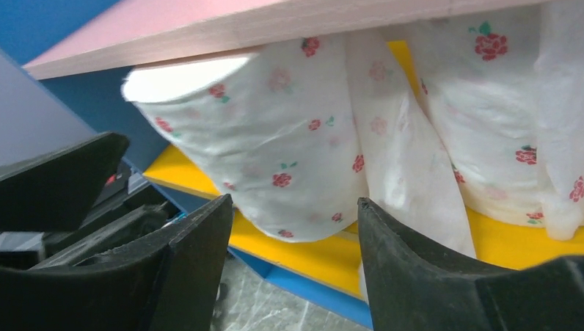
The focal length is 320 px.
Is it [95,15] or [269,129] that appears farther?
[95,15]

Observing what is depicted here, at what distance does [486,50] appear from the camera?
0.092 m

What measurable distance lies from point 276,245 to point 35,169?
24.8cm

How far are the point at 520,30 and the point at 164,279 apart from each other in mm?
115

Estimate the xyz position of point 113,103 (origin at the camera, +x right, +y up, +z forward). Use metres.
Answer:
(-0.168, 0.058, 0.305)

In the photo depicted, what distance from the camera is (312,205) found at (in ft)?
0.541

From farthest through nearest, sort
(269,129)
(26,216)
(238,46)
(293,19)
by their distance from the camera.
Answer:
(26,216), (269,129), (238,46), (293,19)

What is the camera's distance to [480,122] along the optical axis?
0.112 meters

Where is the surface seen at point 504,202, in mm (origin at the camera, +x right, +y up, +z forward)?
(93, -16, 135)

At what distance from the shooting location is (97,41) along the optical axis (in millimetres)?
183

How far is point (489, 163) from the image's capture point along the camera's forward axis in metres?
0.124

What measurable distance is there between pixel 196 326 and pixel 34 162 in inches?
5.23

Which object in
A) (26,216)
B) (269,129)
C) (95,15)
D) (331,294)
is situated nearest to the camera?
(269,129)

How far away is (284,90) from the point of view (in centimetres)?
12.3

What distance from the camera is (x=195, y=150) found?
0.142 m

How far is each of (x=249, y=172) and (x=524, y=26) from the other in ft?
0.365

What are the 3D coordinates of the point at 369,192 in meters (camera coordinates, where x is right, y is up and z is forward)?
(0.039, -0.014, 0.158)

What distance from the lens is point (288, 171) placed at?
148 mm

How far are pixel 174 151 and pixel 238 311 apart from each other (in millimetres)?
293

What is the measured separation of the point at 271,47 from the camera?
11.2cm

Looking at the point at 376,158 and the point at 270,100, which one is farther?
the point at 376,158

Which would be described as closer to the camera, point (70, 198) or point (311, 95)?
point (311, 95)
